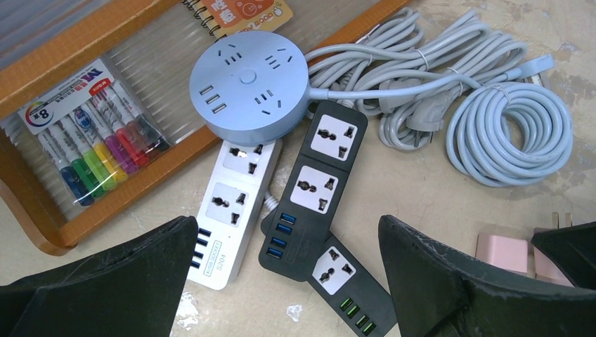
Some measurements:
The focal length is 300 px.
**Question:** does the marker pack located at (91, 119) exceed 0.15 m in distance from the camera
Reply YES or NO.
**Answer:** YES

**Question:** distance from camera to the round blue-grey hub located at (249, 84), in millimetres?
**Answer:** 267 mm

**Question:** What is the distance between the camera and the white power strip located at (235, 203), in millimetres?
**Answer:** 282 mm

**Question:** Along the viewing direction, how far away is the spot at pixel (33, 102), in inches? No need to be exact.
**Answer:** 11 in

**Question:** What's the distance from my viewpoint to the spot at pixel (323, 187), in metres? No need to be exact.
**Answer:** 0.26 m

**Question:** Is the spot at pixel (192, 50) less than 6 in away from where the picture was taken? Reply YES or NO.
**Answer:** NO

